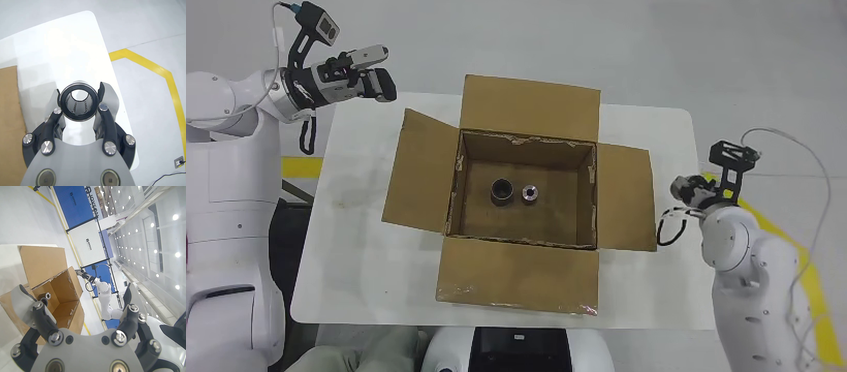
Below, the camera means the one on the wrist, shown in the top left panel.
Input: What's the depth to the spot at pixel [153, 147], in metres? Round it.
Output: Approx. 0.91m
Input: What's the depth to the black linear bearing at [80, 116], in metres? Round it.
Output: Approx. 0.10m
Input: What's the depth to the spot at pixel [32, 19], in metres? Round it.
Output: Approx. 0.84m
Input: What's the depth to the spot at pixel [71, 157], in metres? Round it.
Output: Approx. 0.05m
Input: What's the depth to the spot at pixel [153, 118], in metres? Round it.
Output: Approx. 0.92m
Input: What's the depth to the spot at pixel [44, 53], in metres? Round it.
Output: Approx. 0.26m
